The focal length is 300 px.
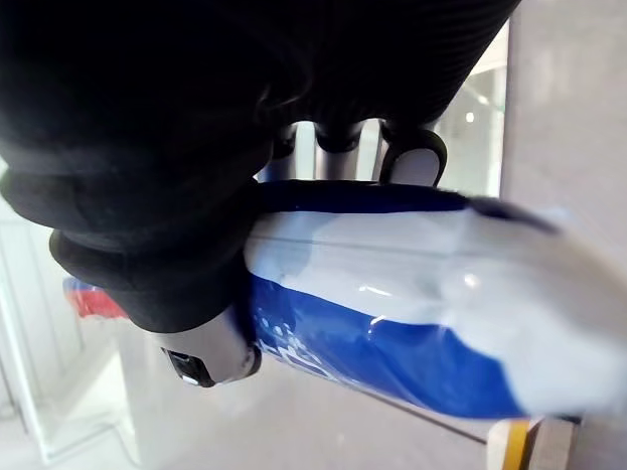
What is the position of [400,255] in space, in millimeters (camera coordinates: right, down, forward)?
(17, 4, 61)

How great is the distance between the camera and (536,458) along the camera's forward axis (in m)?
0.27

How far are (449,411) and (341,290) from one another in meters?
0.03

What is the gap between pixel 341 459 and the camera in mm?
558

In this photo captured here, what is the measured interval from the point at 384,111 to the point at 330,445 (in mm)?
651

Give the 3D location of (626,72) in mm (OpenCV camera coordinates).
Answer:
(277, -143, 275)

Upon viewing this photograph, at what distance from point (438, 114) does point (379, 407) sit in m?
0.53

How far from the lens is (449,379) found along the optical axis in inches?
2.14

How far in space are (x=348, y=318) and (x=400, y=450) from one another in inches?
22.12

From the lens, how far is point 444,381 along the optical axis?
5.5 centimetres

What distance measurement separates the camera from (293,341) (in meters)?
0.07

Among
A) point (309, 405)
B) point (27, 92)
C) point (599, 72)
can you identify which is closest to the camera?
point (27, 92)

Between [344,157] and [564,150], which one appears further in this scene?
[564,150]

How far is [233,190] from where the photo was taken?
0.201 ft

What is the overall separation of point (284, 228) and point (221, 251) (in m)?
0.01

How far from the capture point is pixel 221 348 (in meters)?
0.08

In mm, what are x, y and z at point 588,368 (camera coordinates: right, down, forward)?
(43, 21, 48)

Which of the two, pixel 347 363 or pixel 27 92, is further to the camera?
pixel 347 363

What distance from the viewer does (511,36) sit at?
33.0 centimetres

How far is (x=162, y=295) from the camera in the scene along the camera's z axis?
0.209 ft

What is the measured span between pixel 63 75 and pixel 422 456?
607mm

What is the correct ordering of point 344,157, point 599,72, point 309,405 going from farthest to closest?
point 309,405
point 599,72
point 344,157

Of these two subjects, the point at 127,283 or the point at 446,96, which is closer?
the point at 127,283
